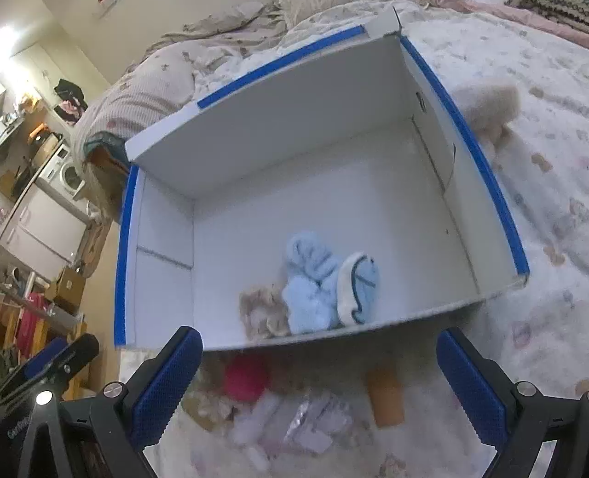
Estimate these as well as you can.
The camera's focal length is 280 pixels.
Check which of the spot at x=229, y=282 and the orange tube located at x=386, y=398 is farther from the camera.
The spot at x=229, y=282

Compute the depth of the spot at x=443, y=348 in camera coordinates.
92 millimeters

Do you think the spot at x=370, y=143 or the spot at x=200, y=258 is closer to the camera?
The spot at x=370, y=143

Check whether the distance from the camera to the spot at x=167, y=220 exceeds 790 millimeters.
No

